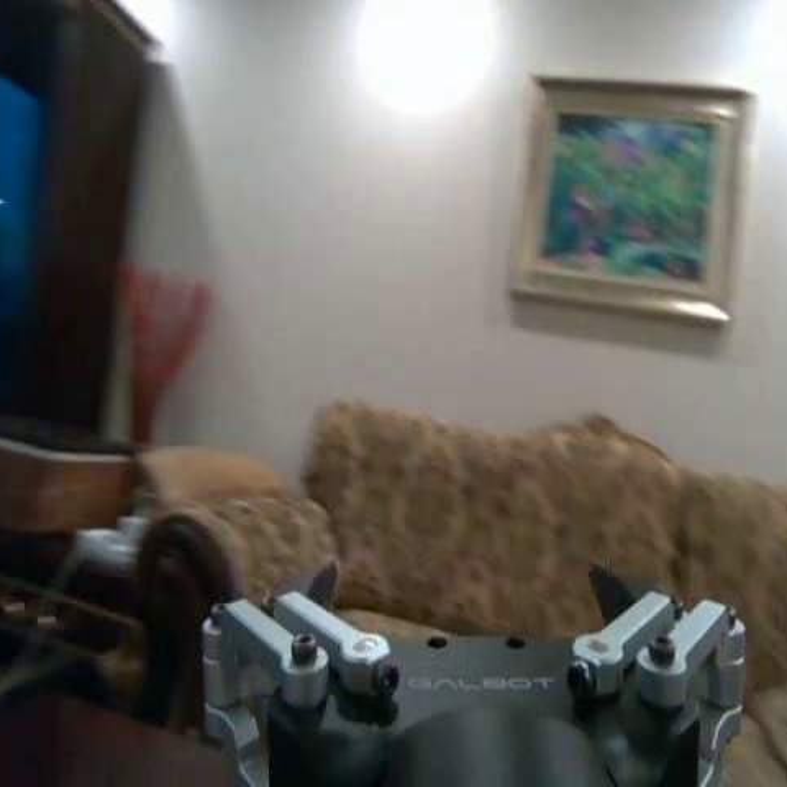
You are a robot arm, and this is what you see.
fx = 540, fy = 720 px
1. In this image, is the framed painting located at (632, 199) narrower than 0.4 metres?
no
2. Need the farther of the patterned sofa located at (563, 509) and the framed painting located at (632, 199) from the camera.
framed painting
